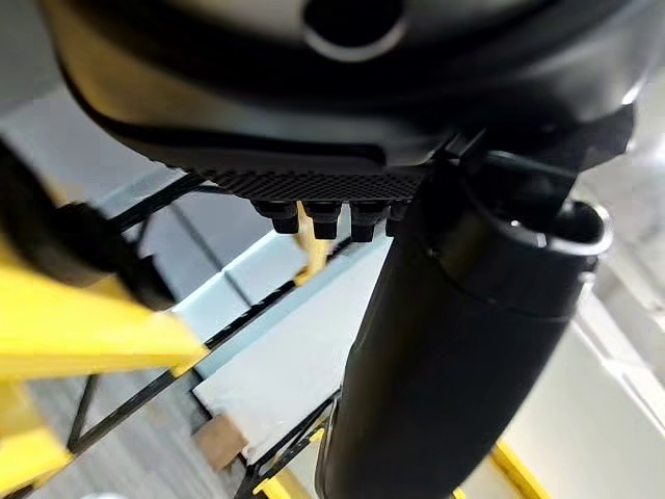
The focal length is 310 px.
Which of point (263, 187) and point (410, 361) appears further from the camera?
point (263, 187)

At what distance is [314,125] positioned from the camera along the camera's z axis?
0.175 ft

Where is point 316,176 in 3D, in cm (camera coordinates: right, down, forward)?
(-0.7, -1.9, 7.0)

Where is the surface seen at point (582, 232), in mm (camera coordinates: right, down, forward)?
(36, -4, 49)

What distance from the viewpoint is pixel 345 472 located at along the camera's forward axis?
7.3 cm

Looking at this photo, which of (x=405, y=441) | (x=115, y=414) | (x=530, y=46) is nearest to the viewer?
(x=530, y=46)

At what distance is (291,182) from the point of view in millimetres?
75

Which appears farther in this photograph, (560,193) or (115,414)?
(115,414)

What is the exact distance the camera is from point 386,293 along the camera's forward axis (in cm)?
5.8

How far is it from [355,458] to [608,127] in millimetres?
80

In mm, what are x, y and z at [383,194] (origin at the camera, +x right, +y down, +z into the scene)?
(9, -17, 79)

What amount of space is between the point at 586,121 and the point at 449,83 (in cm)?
2.4

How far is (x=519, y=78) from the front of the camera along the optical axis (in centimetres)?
4.6

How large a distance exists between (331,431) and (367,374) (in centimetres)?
2.6

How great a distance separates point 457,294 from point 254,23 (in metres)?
0.05

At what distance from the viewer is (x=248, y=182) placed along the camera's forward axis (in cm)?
7.4

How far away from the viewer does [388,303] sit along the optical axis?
57mm

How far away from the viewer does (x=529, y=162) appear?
1.93 inches

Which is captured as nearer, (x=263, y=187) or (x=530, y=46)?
(x=530, y=46)

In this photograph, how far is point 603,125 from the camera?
5.1 cm

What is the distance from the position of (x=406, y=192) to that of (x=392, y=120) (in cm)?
2.6

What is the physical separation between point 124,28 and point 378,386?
0.07 meters

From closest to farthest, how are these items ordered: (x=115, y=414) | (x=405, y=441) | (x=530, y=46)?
(x=530, y=46)
(x=405, y=441)
(x=115, y=414)
